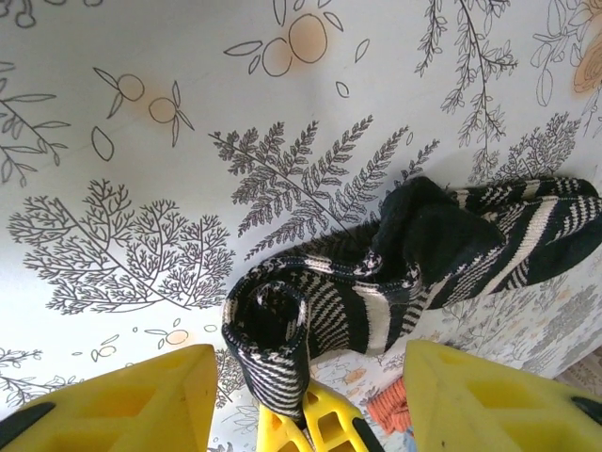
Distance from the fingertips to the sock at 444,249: 82mm.
